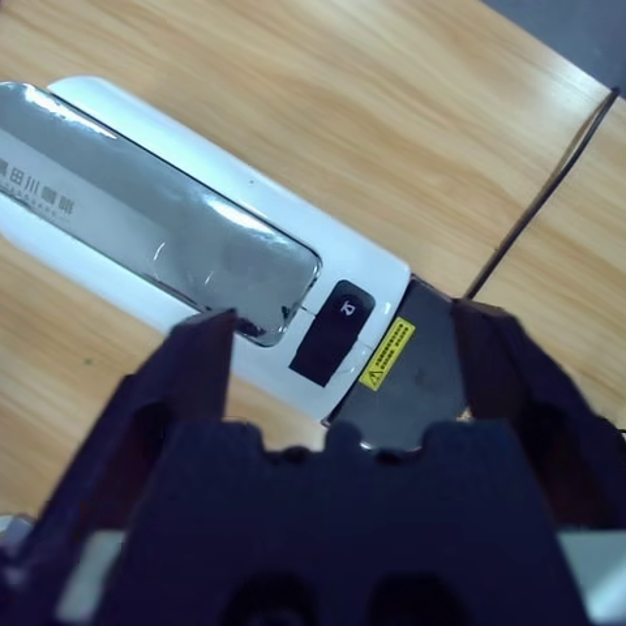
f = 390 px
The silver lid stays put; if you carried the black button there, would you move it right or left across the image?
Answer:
left
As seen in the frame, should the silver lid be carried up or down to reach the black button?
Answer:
down
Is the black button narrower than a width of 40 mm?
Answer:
yes
